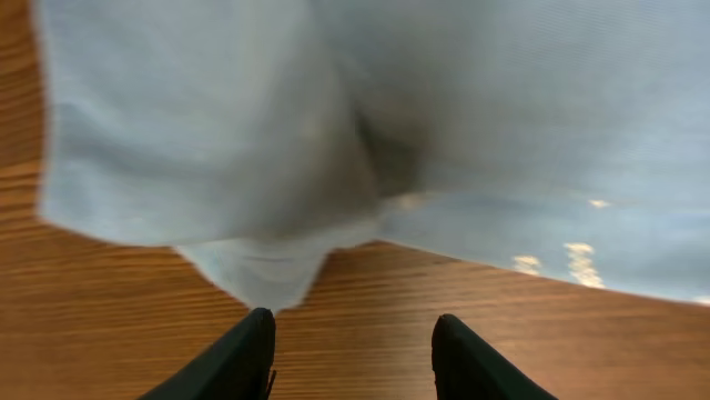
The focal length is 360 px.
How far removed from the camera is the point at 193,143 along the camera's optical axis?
162mm

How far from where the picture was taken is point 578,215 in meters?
0.145

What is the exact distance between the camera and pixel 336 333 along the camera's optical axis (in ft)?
0.592

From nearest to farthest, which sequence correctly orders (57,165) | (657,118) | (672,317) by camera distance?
(657,118) < (672,317) < (57,165)

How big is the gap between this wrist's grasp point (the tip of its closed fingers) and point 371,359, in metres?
0.098

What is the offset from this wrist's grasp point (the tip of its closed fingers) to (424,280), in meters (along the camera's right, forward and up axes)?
(0.032, 0.069, -0.003)

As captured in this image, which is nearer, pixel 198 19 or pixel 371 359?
pixel 198 19

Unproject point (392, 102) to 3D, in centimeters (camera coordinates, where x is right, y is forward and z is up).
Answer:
(1.4, 14.4, 3.9)

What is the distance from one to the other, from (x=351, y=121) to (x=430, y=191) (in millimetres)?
44

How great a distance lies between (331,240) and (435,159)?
59 mm

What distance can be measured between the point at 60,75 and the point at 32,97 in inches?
0.80

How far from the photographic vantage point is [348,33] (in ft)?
0.455

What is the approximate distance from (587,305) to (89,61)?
0.800 ft

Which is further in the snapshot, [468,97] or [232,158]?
[232,158]

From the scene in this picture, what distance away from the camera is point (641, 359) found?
15.9cm

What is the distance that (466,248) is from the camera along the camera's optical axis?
0.513 feet

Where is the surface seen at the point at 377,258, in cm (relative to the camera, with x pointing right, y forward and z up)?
(1.0, 16.5, -2.6)

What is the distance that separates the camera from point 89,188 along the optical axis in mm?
178

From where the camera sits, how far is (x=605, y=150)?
0.448ft

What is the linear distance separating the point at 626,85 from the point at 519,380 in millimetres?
122

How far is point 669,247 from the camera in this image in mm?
143

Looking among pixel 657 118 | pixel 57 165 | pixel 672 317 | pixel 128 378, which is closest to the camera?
pixel 657 118

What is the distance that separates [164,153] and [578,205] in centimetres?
18.1

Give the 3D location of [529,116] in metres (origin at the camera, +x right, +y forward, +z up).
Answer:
(0.066, 0.137, 0.032)

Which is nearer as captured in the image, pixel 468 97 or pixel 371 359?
pixel 468 97

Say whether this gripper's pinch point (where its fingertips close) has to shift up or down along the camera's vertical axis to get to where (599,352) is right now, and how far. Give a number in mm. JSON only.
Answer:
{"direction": "down", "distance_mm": 35}

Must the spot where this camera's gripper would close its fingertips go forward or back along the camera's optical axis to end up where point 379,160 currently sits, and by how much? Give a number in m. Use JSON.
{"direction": "forward", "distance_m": 0.056}
